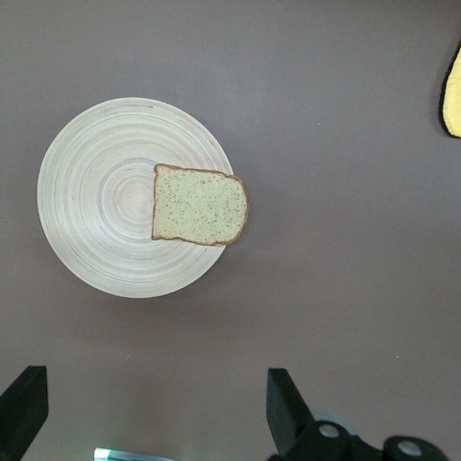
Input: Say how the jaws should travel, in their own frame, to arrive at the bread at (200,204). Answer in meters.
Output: Move 0.04 meters to the right, 0.07 meters up and 0.39 meters forward.
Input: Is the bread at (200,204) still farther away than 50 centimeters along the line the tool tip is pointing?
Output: No
